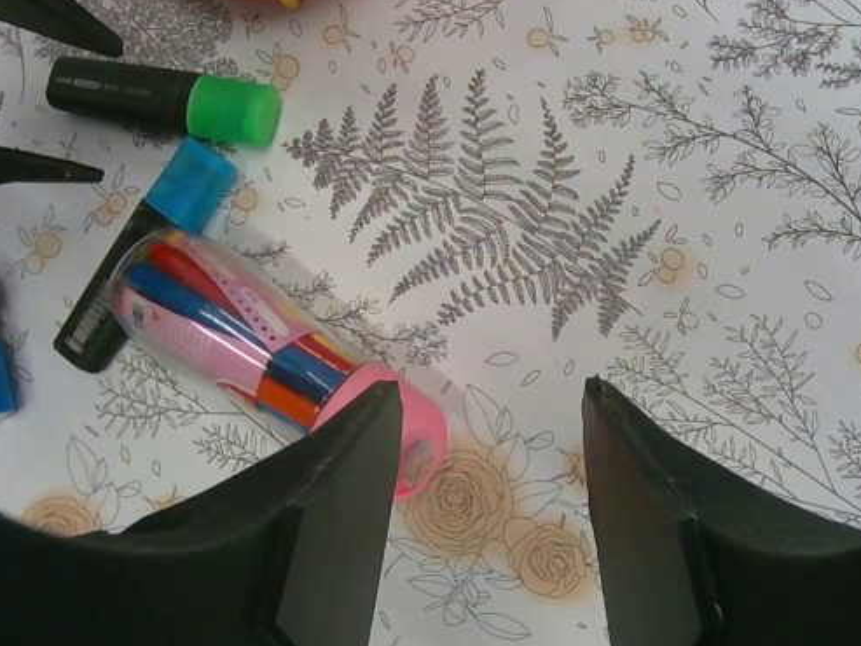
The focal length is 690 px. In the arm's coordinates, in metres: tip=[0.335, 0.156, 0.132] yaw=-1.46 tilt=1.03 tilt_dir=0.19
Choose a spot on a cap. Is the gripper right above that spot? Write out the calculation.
Cap: at (187, 194)
Going straight down, the gripper lands at: (534, 403)
Gap right in the picture ≈ -0.139 m
Gap up in the picture ≈ 0.084 m
Picture right, in the arm's axes = (cos(yaw), sin(yaw)) = (cos(-1.46), sin(-1.46)) = (0.111, -0.994)
Picture up, in the arm's axes = (-sin(yaw), cos(yaw)) = (0.994, 0.111)
Move = gap right × picture right + gap up × picture up = -0.139 × (0.111, -0.994) + 0.084 × (0.994, 0.111) = (0.068, 0.147) m
Goal = tip + move = (0.335, 0.156) + (0.068, 0.147) = (0.403, 0.303) m
Length of the move = √(0.068² + 0.147²) = 0.162 m
Lined up (within 0.02 m)? 0.162 ≥ 0.02, so no
